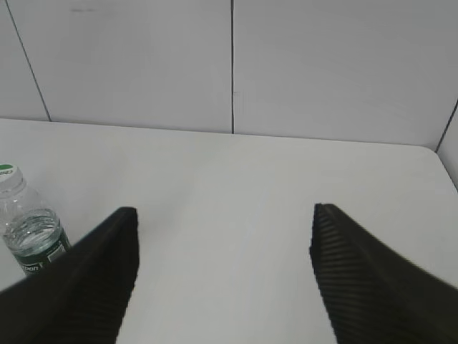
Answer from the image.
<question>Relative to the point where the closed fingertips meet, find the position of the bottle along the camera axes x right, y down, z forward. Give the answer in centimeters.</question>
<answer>(-21.6, 5.9, 26.9)</answer>
